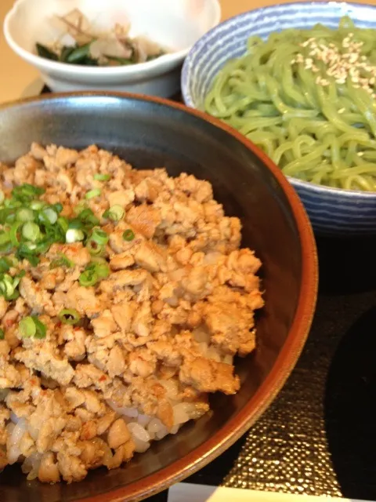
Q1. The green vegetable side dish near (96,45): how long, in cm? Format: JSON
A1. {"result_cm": 7.0}

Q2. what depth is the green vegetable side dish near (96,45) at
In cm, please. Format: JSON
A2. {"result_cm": 40.5}

